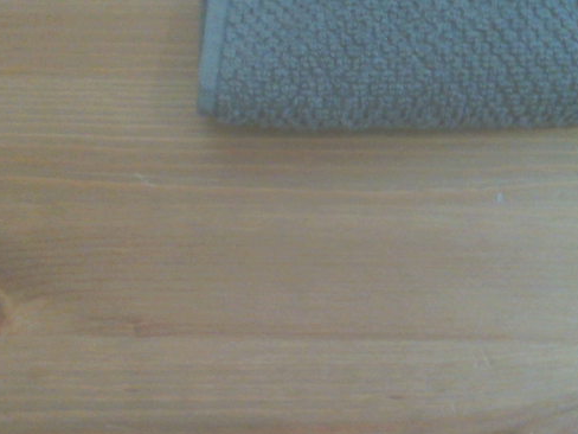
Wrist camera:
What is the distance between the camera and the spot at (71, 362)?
0.249 m
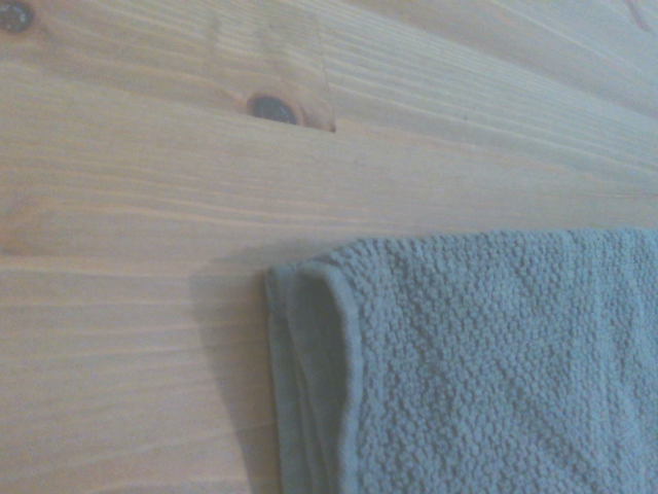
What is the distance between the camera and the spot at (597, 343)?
0.248 m
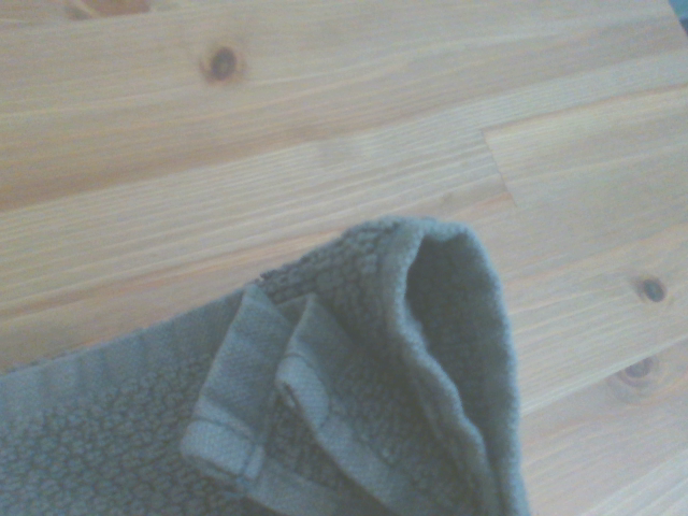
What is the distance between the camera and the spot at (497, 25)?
0.309 m
